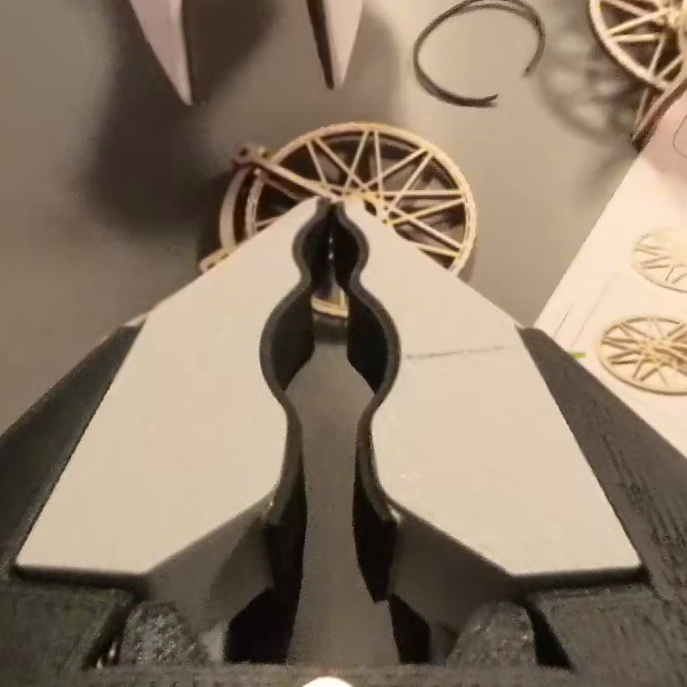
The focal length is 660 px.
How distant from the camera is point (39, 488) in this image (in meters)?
0.07

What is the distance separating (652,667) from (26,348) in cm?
16.8

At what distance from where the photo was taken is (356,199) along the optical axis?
0.19 metres

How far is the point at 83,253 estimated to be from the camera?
0.19m

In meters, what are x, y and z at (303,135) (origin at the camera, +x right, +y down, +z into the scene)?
(-0.013, -0.069, 0.204)

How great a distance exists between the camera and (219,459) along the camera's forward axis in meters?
0.08

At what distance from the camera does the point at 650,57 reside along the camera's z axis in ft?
0.68

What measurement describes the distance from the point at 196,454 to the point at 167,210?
0.13 meters

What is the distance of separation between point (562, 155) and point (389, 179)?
5.4 centimetres

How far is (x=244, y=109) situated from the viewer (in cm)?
20.9

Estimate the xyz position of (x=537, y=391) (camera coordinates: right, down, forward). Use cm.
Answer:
(2.5, 0.5, 8.7)

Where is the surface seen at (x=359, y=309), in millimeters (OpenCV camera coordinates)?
(2, -6, 104)

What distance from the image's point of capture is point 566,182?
0.640 ft

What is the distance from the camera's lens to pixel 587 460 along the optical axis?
0.257 ft

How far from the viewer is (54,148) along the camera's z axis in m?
0.21
